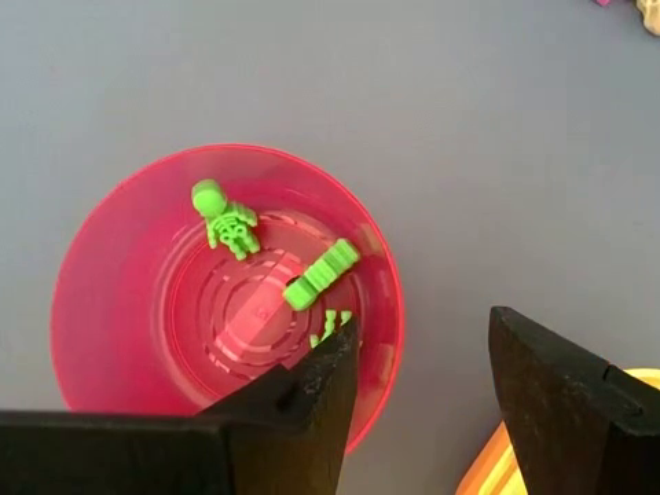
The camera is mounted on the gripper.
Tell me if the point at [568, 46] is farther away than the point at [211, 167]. yes
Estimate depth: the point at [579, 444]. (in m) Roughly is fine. It's roughly 0.06 meters from the lens.
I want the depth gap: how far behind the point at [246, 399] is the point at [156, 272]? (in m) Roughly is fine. About 0.13 meters.
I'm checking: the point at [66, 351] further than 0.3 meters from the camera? no
